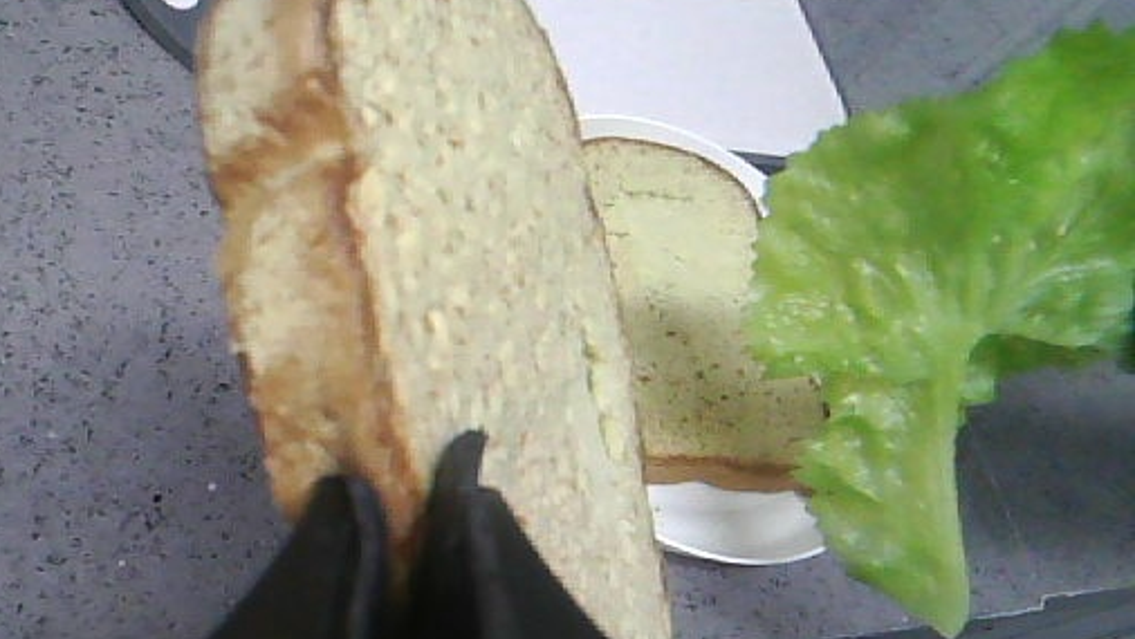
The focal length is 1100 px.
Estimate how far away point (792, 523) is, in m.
0.39
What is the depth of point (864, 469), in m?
0.29
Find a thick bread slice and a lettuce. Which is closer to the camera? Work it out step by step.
Thick bread slice: at (727, 427), depth: about 38.0 cm
Lettuce: at (947, 238), depth: about 28.0 cm
Depths: 28.0 < 38.0
Closer: lettuce
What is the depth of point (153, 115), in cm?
37.9
